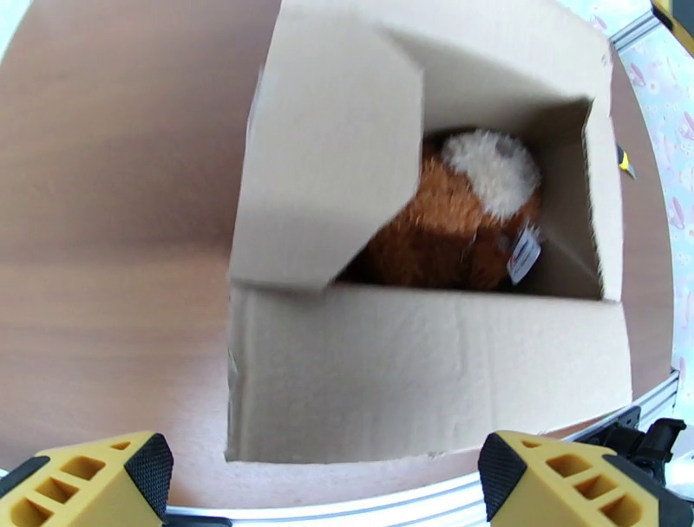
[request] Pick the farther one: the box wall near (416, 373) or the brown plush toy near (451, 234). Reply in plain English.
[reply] The brown plush toy is the farther one.
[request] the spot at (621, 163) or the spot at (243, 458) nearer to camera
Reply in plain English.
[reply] That's the spot at (243, 458).
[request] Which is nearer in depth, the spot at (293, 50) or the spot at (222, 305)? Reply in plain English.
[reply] The nearer one is the spot at (293, 50).
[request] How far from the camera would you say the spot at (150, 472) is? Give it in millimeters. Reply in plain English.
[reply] 77 mm or so.
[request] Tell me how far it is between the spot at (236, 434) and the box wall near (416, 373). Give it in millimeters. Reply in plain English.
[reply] It's about 76 mm.
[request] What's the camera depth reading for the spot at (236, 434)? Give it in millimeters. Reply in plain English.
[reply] Estimated at 126 mm.
